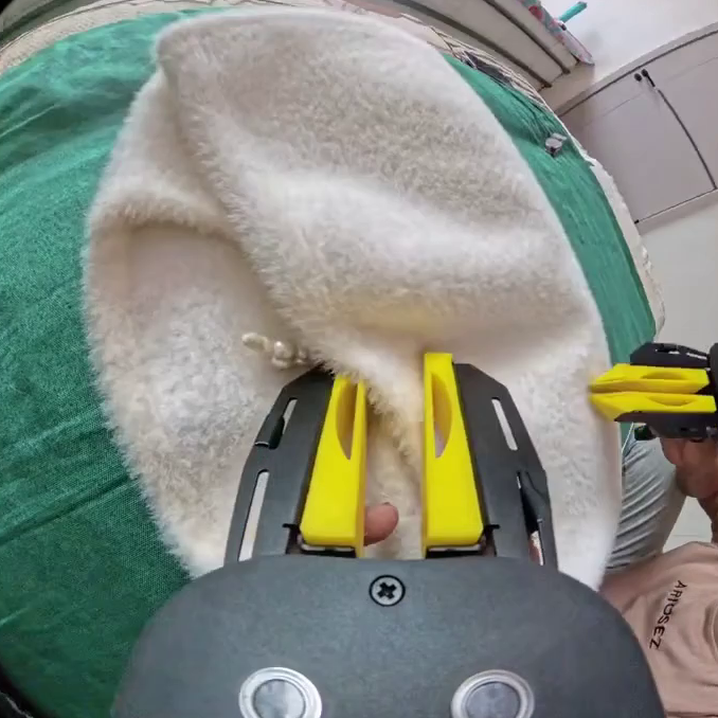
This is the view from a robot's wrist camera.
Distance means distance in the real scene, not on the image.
- Euclidean distance point [234, 408] to point [292, 479]: 3 inches
- point [203, 316] distance to camera: 5 inches
- far object point [181, 431] vs point [577, 246]: point [577, 246]
